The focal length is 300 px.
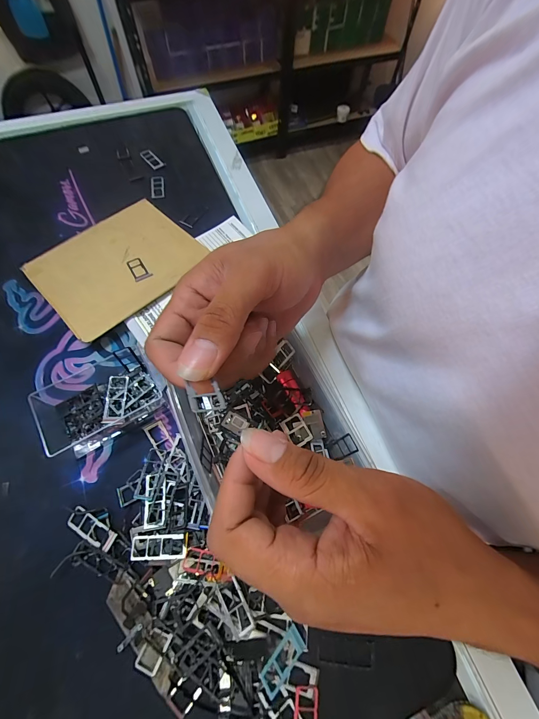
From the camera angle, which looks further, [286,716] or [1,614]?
[1,614]

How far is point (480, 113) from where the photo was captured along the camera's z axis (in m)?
0.151

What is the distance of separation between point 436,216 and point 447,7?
169 millimetres

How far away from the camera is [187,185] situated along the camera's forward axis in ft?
1.304

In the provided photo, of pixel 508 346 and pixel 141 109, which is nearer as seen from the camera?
pixel 508 346

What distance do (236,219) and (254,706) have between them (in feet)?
1.378

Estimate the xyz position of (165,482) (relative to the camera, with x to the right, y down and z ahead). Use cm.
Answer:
(-8.2, 9.6, 23.6)

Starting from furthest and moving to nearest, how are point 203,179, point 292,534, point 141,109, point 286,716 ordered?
point 141,109
point 203,179
point 286,716
point 292,534

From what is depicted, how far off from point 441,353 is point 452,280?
0.041 metres

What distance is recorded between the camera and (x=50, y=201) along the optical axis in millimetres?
384

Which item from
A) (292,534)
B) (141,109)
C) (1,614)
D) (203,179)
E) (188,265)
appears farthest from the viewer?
(141,109)

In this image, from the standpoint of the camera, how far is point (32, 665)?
0.197 metres

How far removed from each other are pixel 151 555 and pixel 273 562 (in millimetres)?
139

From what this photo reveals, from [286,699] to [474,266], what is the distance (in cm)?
27.5

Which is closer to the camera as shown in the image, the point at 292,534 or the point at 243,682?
the point at 292,534

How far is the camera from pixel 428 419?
193mm

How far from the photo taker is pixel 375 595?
0.372 feet

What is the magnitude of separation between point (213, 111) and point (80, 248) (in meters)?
0.371

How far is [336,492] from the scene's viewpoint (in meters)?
0.127

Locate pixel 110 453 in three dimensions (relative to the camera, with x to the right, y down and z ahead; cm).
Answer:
(-13.3, 7.9, 25.2)

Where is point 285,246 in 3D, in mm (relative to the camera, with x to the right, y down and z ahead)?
(9, -65, 174)

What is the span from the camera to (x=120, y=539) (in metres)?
0.223

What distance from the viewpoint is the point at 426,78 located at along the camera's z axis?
0.231 metres
